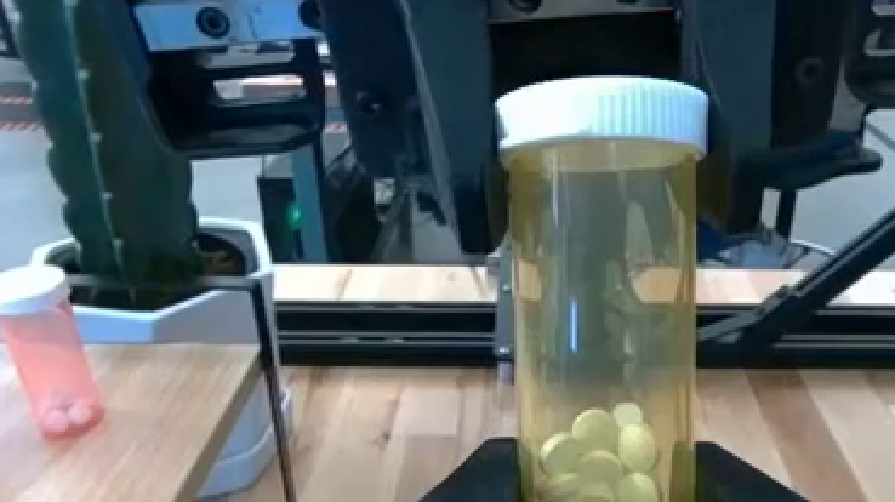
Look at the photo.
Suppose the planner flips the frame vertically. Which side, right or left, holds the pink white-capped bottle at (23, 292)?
left
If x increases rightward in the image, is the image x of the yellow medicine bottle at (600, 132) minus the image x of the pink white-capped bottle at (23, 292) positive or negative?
positive
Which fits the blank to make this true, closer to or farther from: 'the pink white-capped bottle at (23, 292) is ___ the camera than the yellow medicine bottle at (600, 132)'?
farther from
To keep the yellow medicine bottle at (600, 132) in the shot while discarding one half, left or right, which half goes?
left
